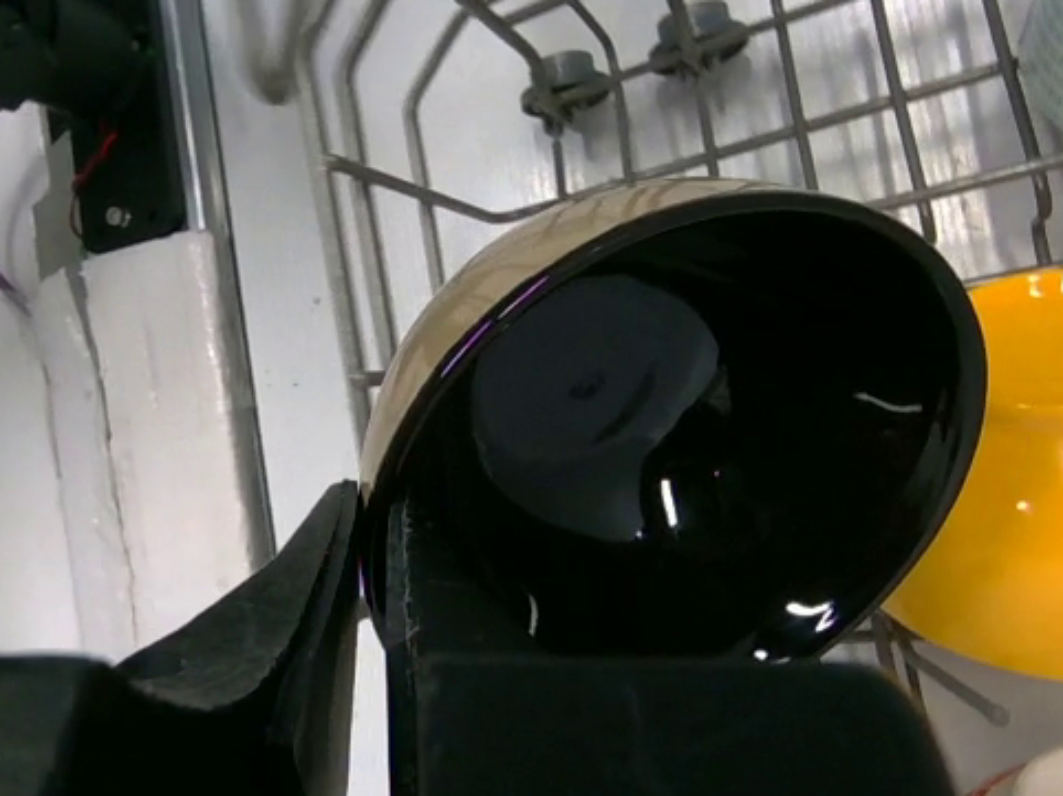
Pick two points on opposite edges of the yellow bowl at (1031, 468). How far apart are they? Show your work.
Physical size ≈ 9.6 cm
Edges: (990, 278), (990, 664)
Apparent size = 664 - 278 = 386 px
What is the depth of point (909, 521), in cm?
16.1
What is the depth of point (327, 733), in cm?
7.4
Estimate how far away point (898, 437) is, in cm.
16.2
